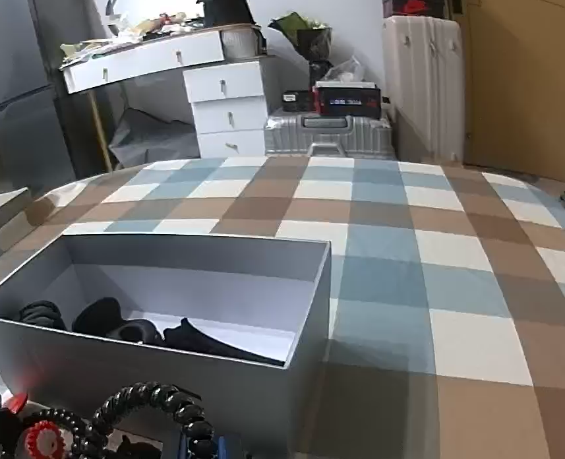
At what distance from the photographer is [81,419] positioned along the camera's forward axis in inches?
7.08

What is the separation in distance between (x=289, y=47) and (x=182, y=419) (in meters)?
2.07

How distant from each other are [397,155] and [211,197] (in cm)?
130.7

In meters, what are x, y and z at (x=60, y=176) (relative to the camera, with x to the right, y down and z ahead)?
(-1.155, -0.343, 1.951)

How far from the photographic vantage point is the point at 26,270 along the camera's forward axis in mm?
217

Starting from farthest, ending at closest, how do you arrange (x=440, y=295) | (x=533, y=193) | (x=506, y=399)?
(x=533, y=193) → (x=440, y=295) → (x=506, y=399)

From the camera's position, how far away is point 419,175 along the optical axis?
1.725 feet

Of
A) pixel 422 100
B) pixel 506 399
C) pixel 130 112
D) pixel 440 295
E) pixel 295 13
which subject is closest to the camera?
pixel 506 399

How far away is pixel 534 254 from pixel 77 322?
0.38 metres

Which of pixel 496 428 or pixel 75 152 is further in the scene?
pixel 75 152

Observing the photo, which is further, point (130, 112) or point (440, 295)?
point (130, 112)

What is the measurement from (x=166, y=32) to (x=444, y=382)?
1.85 metres

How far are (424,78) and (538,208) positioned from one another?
3.962 feet

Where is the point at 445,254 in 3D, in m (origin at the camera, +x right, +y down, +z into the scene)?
(0.140, 0.014, 0.332)

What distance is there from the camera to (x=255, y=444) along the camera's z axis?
0.15 metres

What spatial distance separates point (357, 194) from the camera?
459 mm

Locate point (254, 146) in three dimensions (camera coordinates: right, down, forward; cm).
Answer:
(-11.1, -37.1, 179.3)

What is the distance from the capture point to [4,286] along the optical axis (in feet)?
0.65

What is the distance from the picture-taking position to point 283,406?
0.14 meters

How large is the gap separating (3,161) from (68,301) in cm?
223.8

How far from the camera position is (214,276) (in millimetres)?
238

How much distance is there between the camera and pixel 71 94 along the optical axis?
6.067 feet

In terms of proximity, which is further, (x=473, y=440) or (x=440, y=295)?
(x=440, y=295)
